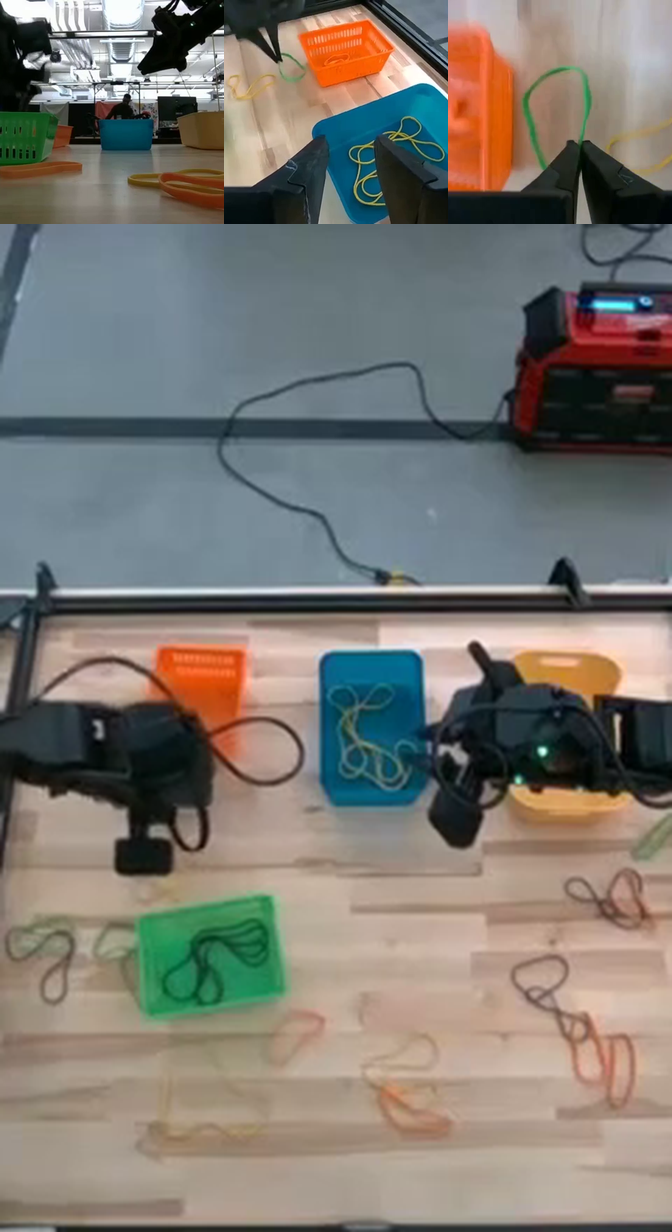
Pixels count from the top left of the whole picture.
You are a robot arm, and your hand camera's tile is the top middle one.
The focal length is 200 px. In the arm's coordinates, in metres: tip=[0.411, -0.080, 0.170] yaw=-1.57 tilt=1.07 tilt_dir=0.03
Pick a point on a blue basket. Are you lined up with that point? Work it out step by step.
Blue basket: pixel (411, 137)
Spot straight below the gripper: (350, 217)
Offset right in the picture ≈ 0.095 m
Offset up in the picture ≈ 0.109 m
Picture right, in the arm's axes = (cos(yaw), sin(yaw)) = (cos(-1.57), sin(-1.57)) = (0.001, -1.000)
Picture up, in the arm's axes = (-sin(yaw), cos(yaw)) = (1.000, 0.001)
Move = offset right × picture right + offset up × picture up = 0.095 × (0.001, -1.000) + 0.109 × (1.000, 0.001) = (0.109, -0.095) m
Target = tip + move = (0.411, -0.080) + (0.109, -0.095) = (0.520, -0.175) m
Distance to move = √(0.109² + (-0.095)²) = 0.145 m
Lined up (within 0.02 m)? 0.145 ≥ 0.02, so no
